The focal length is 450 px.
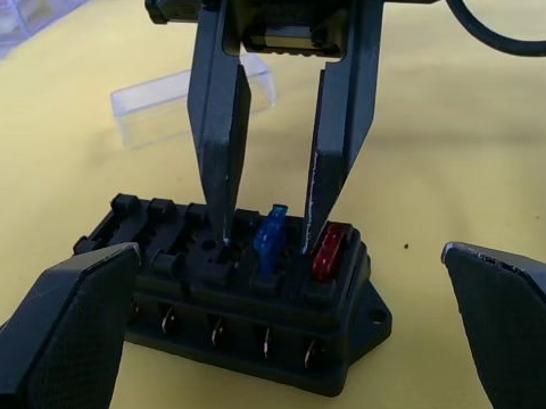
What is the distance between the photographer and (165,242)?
0.465 feet

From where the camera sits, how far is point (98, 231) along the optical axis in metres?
0.14

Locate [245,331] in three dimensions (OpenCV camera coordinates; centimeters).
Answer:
(-0.8, 3.7, 12.9)

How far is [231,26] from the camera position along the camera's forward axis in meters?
0.14

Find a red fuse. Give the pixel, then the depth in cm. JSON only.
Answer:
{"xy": [328, 250], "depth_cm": 12.9}

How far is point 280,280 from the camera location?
12.5cm

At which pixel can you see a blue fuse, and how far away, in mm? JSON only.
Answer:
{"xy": [272, 233], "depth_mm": 133}

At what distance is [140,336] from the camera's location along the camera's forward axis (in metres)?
0.14

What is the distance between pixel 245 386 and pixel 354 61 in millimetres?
102

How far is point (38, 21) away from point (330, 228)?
54.6cm

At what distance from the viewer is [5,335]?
0.06 meters

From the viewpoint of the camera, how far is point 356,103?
0.13m

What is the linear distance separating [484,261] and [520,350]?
0.02 meters

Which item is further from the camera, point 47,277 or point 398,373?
point 398,373

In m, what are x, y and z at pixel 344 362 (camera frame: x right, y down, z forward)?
(0.020, 0.046, 0.128)

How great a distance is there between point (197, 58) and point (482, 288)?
0.10 meters

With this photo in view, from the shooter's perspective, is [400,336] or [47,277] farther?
[400,336]

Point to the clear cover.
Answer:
(156, 108)

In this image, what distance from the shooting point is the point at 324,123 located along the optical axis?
0.421ft

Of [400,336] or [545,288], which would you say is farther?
[400,336]
